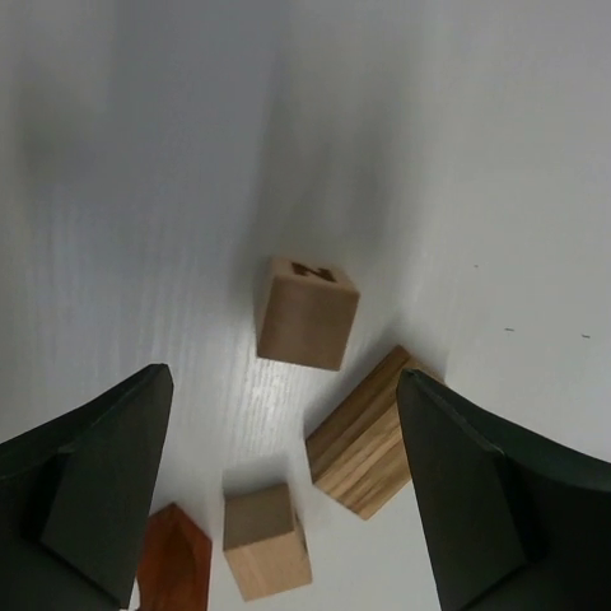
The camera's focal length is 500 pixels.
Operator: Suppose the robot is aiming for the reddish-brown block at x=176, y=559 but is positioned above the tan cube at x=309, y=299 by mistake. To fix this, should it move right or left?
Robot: left
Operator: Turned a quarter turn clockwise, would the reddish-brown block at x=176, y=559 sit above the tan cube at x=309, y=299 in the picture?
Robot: yes
